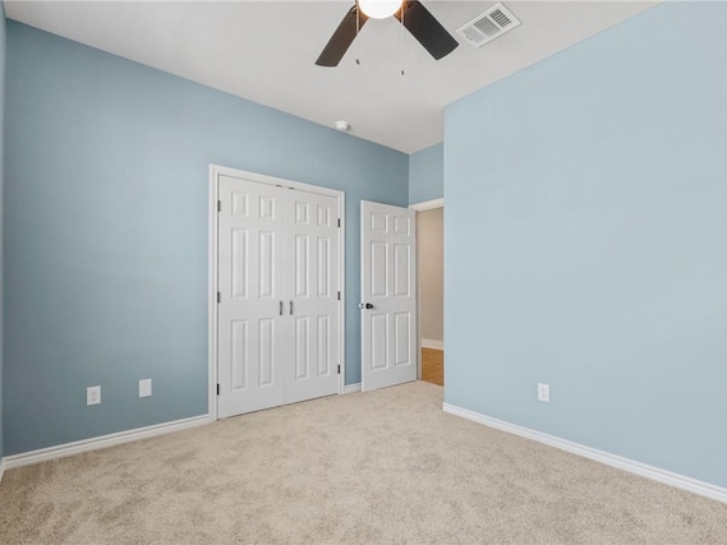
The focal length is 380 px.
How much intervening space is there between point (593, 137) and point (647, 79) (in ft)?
1.26

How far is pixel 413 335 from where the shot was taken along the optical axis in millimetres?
4448

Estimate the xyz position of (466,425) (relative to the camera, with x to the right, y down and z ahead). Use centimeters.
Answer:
(81, 121, 299)

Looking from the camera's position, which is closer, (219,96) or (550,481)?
(550,481)

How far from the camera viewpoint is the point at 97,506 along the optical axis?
185 centimetres

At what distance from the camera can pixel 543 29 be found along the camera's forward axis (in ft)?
7.94

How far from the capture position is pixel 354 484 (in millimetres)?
2071

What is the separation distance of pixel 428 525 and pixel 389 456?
2.30 ft

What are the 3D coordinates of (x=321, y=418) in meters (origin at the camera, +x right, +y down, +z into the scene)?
(-0.35, 1.21, 3.11)

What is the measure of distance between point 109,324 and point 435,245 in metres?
5.24

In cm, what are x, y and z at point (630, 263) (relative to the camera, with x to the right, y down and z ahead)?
(161, -5, 231)

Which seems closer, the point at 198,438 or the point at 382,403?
the point at 198,438

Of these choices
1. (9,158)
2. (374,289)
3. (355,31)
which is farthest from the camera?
(374,289)

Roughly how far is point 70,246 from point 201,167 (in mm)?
1078

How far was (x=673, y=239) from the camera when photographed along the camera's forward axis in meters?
2.15

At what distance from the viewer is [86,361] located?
2477 millimetres

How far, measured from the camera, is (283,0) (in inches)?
83.9

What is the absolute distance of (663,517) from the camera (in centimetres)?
183

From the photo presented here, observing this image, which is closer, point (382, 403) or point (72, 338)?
point (72, 338)

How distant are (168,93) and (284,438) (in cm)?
274

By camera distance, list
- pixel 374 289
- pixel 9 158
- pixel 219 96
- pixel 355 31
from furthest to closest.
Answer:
1. pixel 374 289
2. pixel 219 96
3. pixel 9 158
4. pixel 355 31

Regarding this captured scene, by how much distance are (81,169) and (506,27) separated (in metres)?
2.91

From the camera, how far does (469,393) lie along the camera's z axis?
10.4ft
